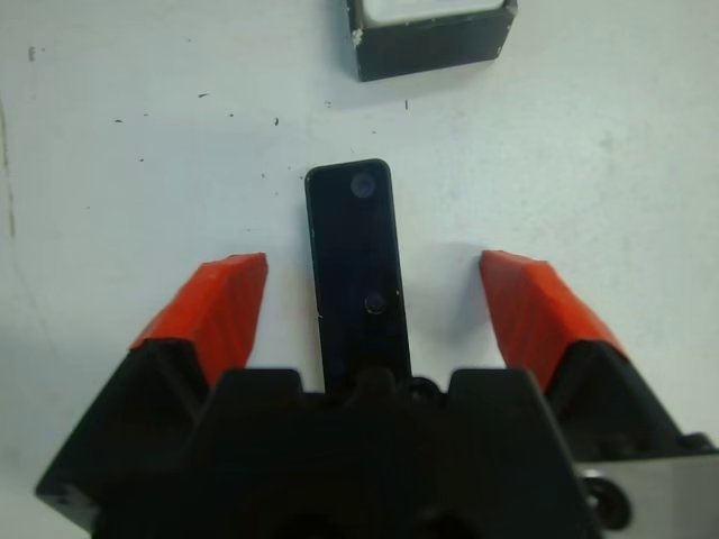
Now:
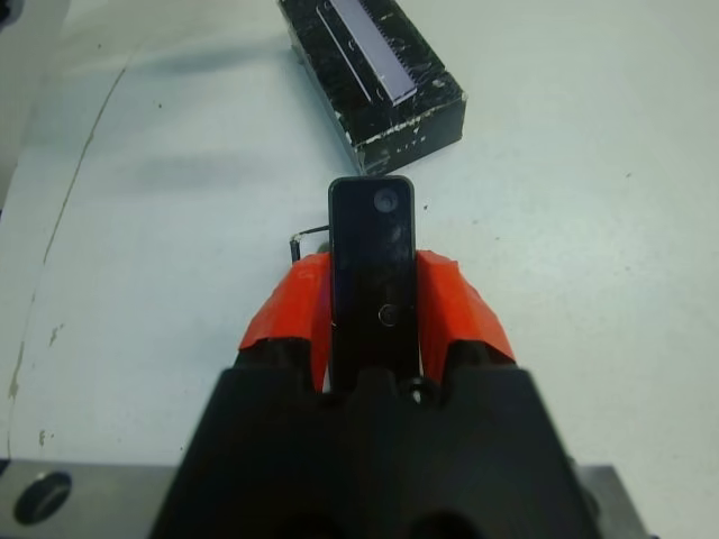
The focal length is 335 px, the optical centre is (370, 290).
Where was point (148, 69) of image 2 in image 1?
out of view
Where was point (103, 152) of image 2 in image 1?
out of view
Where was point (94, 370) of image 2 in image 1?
out of view
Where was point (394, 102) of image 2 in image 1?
out of view
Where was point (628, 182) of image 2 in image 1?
out of view
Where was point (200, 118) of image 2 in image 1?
out of view
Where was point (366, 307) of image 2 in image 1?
moved
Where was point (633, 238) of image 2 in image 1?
out of view
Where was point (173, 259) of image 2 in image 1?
out of view
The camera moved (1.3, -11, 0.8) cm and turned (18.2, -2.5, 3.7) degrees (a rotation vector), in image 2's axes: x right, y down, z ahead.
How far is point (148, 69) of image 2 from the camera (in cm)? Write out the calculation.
Match in image 1: out of view, so can't triangulate
Depth ≈ 21.8 cm
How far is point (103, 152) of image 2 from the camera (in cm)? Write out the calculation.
Match in image 1: out of view, so can't triangulate
Depth ≈ 20.2 cm
